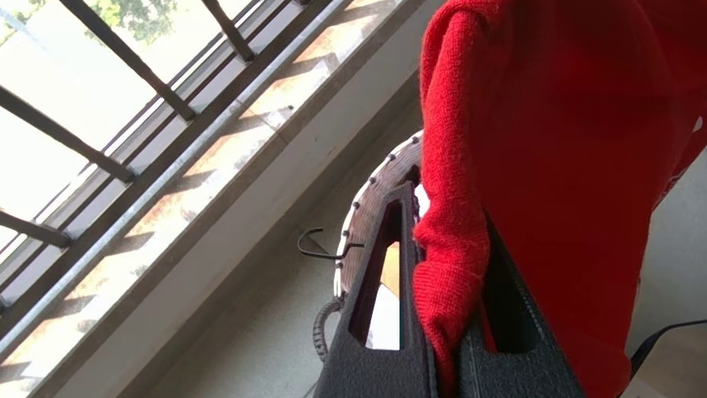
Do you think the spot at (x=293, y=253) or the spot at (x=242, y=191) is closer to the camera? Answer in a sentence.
The spot at (x=242, y=191) is nearer.
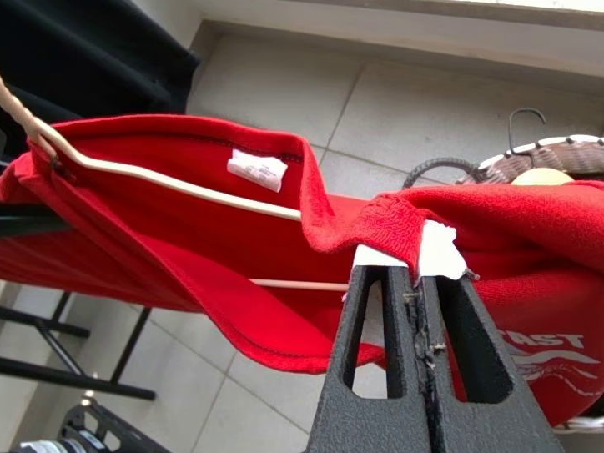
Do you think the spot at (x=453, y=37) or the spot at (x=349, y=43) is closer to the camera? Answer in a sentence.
The spot at (x=453, y=37) is nearer.
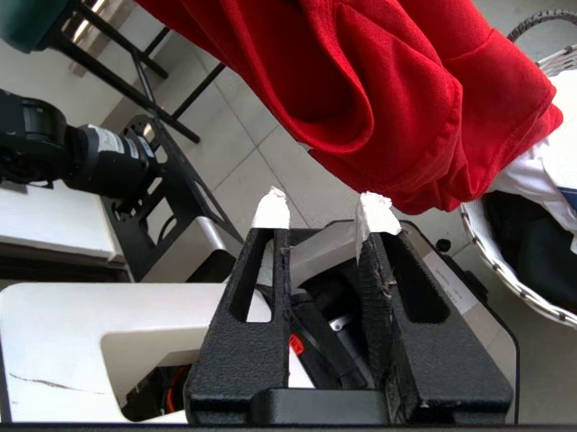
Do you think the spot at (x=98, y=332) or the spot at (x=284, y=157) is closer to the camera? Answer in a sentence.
The spot at (x=98, y=332) is nearer.
